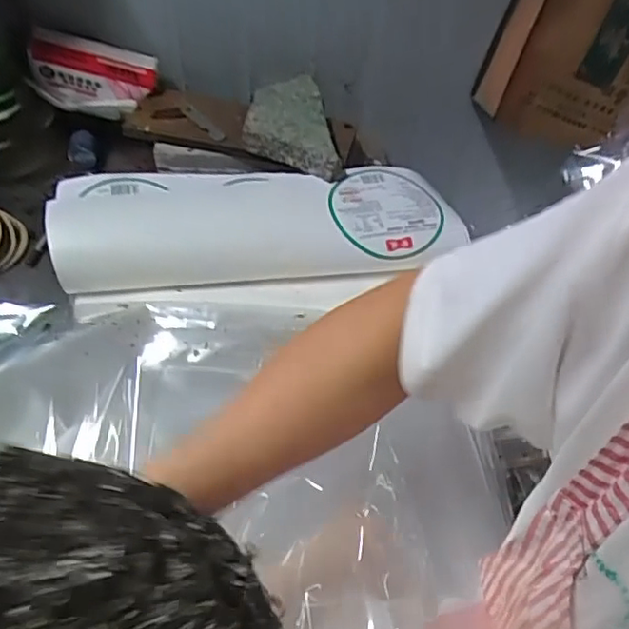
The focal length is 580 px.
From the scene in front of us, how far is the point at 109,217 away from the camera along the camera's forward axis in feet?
2.33

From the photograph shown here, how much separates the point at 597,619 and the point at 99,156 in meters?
0.87

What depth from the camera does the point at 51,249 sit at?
26.70 inches

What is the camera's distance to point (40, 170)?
33.91 inches

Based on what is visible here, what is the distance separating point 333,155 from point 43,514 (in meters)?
0.61

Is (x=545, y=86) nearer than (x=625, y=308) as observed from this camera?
No

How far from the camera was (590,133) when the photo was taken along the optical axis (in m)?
0.96

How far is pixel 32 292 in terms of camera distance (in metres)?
0.70

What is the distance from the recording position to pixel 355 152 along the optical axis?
36.88 inches

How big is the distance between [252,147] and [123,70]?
23.6 centimetres

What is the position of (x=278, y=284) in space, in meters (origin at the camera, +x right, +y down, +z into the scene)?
(-0.043, -0.032, 0.728)

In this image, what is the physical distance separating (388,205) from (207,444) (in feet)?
1.61

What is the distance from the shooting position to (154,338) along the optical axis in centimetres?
63.1

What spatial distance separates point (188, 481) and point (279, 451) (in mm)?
57

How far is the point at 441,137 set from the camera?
1.23 m

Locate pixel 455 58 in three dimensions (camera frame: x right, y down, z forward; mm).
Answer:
(233, -408, 1010)

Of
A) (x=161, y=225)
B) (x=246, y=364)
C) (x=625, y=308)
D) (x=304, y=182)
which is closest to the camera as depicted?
(x=625, y=308)

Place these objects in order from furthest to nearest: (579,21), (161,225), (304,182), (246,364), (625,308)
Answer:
(579,21) > (304,182) > (161,225) > (246,364) > (625,308)

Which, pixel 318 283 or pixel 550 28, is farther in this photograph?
pixel 550 28

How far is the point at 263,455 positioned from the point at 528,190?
84.6 centimetres

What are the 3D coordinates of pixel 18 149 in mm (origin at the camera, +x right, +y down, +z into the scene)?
(-394, -212, 840)

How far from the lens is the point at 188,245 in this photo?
70.7cm

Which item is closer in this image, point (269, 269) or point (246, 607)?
point (246, 607)
